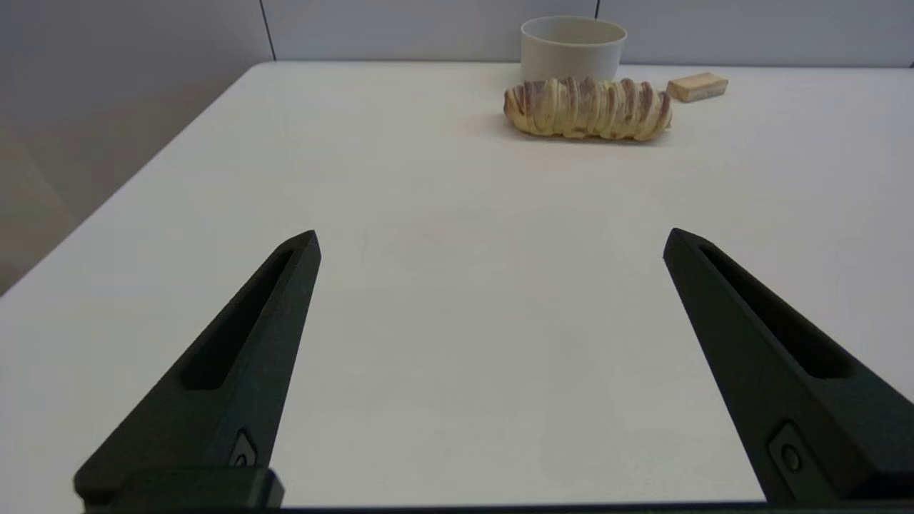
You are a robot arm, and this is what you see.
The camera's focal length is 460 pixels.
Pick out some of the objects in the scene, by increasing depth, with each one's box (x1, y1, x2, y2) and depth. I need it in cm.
1. striped bread roll: [503, 78, 672, 141], 40.7 cm
2. white cup: [521, 16, 627, 81], 45.5 cm
3. small wooden block: [666, 73, 728, 102], 48.9 cm

